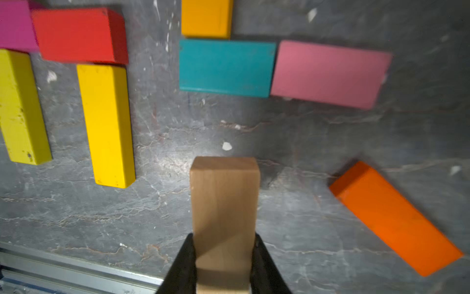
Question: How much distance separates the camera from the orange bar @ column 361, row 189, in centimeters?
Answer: 11.3

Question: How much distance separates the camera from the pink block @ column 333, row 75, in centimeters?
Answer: 9.7

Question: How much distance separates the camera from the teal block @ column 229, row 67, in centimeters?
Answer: 10.4

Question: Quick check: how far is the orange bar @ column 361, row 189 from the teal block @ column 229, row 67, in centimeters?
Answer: 11.8

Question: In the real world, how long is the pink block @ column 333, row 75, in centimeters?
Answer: 6.1

